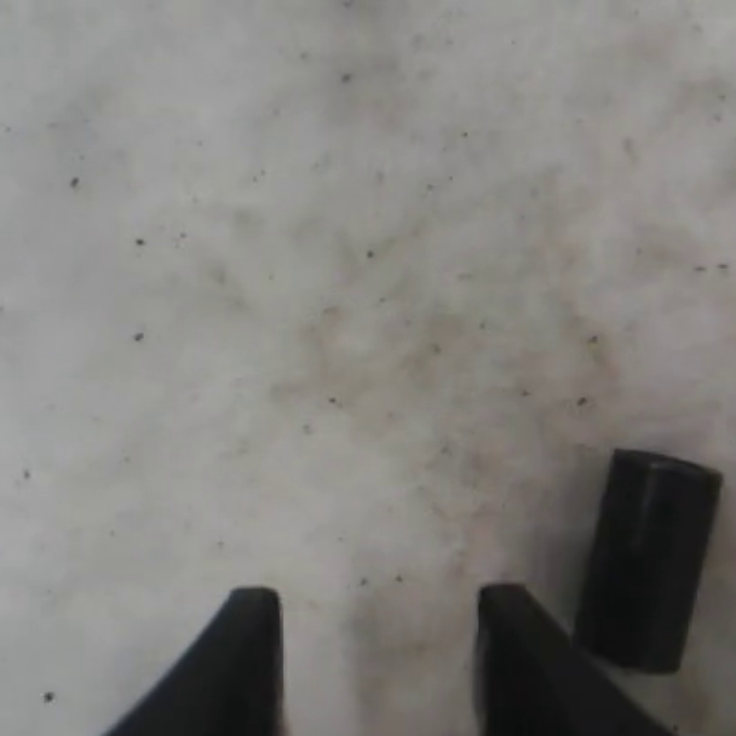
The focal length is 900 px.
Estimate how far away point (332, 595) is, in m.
0.17
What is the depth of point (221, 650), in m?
0.10
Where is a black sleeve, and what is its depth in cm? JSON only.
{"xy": [650, 558], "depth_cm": 14.4}
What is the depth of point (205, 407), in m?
0.17
